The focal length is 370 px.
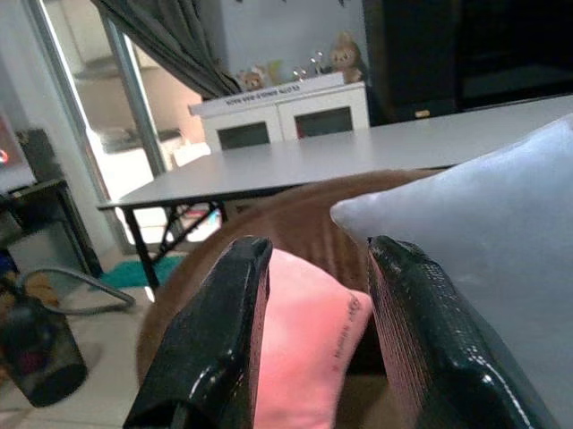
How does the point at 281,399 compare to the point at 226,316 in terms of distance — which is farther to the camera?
the point at 281,399

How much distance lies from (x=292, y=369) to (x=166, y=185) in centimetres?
77.6

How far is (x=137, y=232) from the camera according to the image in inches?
42.86

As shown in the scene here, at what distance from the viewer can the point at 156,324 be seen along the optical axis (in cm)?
60.8

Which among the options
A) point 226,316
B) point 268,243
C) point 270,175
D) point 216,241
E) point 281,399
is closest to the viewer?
point 226,316

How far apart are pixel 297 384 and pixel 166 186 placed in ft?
2.54

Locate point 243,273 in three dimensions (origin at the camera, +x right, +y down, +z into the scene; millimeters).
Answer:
(-9, 12, 73)

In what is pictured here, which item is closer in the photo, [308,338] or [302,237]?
[308,338]

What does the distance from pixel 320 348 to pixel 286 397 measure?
0.284ft

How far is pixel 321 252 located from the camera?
71.0cm

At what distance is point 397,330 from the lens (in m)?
0.07

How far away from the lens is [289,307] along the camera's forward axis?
0.57m

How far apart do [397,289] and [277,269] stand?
0.55 metres

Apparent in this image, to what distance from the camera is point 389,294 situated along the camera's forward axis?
0.263ft

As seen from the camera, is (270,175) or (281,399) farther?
(270,175)

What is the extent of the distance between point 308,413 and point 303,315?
13.4 cm

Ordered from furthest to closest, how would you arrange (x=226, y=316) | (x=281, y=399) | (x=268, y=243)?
(x=281, y=399) > (x=268, y=243) > (x=226, y=316)

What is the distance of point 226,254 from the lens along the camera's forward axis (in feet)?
0.28

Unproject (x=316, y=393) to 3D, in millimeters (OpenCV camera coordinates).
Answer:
(37, 259, 523)

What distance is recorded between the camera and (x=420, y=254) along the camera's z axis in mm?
83

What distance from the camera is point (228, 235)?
723 mm

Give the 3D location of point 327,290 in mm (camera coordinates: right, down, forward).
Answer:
(61, 128, 613)

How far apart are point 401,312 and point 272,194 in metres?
0.82
